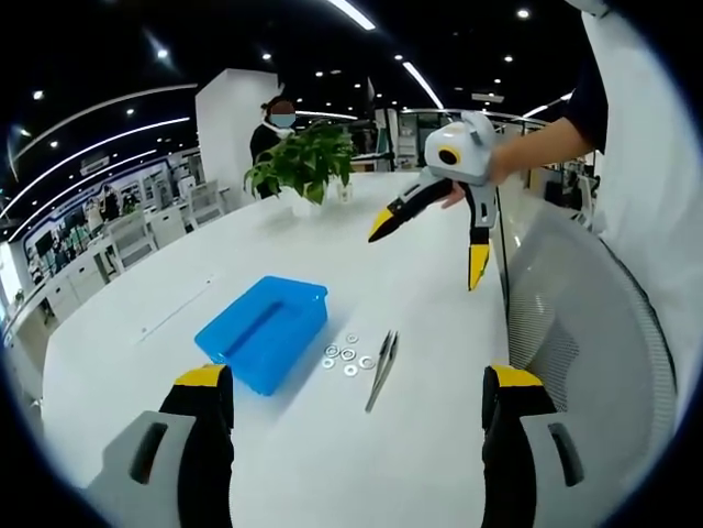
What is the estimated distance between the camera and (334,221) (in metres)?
0.743

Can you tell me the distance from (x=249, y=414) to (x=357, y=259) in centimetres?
36.8

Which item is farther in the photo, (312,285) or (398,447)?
(312,285)

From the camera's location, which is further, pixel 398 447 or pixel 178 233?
pixel 178 233

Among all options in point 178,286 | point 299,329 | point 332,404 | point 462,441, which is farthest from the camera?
point 178,286

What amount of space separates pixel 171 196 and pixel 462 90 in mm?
5955

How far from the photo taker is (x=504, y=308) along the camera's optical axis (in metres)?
0.307

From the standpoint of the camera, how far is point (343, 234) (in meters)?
0.631

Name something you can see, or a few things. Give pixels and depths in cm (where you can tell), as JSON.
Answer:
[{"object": "mesh office chair", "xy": [571, 331]}, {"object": "washers", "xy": [348, 356], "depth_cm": 27.2}]

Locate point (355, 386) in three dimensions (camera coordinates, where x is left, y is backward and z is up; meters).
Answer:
(0.001, -0.232, -0.133)

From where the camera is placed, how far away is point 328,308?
14.15 inches

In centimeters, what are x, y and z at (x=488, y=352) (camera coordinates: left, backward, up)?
(-16.6, -24.3, -10.9)

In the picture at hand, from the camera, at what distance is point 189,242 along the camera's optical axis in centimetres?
75.5

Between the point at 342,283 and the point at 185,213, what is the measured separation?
277.3cm

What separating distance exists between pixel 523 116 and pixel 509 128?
1.910 feet

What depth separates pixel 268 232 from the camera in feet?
2.356

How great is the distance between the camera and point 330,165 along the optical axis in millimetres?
691

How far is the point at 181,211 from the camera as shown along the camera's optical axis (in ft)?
7.098
